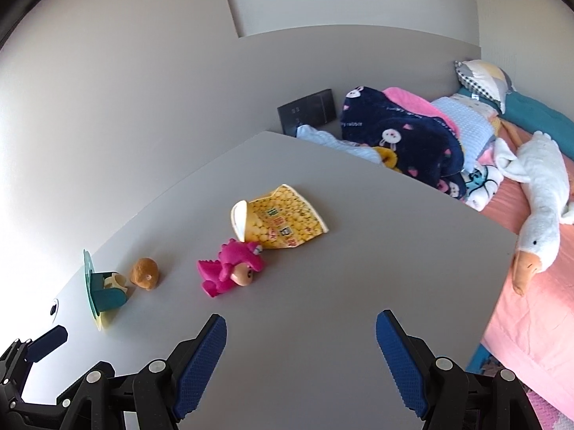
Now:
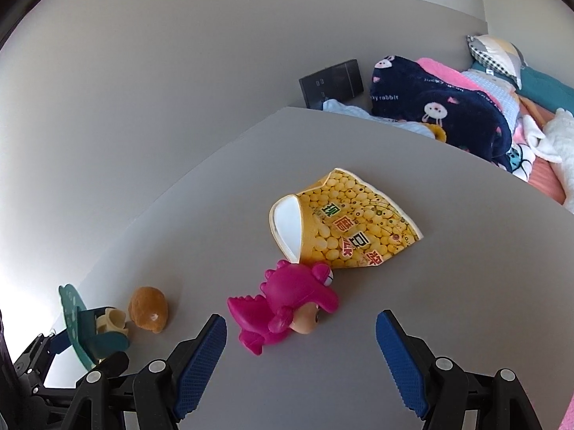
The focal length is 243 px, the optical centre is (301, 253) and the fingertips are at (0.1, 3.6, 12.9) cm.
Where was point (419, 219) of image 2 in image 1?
[330, 220]
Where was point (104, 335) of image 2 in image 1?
[109, 290]
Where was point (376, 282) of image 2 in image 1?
[293, 257]
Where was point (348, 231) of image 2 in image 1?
[280, 226]
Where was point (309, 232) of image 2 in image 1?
[249, 223]
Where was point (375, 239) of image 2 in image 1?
[295, 231]
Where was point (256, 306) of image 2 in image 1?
[214, 266]
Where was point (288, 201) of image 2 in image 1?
[241, 204]
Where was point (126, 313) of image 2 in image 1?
[127, 277]
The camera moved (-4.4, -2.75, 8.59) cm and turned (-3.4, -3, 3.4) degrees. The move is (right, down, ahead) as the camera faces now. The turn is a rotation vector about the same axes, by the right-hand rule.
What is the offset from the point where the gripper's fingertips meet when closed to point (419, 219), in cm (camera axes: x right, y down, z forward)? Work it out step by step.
Match in image 1: (330, 220)
Lens distortion: too large to triangulate
Estimated depth ≈ 17.2 cm
Right of the camera ≈ 9.3 cm
Down from the camera ≈ -2.7 cm
From the fingertips = (right, down, depth) − fingertips = (9.3, -2.7, 17.2) − (0.1, 3.6, 12.9) = (9.2, -6.3, 4.3) cm
Is that point where the fingertips would close? no
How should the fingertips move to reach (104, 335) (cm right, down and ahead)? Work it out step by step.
Match in image 1: (109, 290)
Lens distortion: too large to triangulate
Estimated depth ≈ 14.9 cm
Right of the camera ≈ -17.0 cm
Down from the camera ≈ 7.1 cm
From the fingertips = (right, down, depth) − fingertips = (-17.0, 7.1, 14.9) − (0.1, 3.6, 12.9) = (-17.1, 3.5, 2.0) cm
Is that point where the fingertips would close? no
